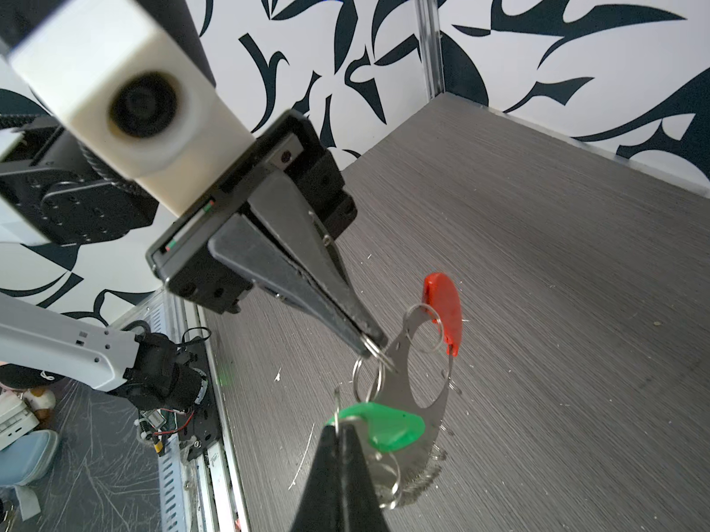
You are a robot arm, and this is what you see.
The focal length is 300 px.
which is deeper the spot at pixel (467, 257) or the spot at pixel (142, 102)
spot at pixel (467, 257)
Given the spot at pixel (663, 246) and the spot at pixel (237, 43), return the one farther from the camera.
spot at pixel (237, 43)
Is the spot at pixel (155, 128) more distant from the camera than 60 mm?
yes
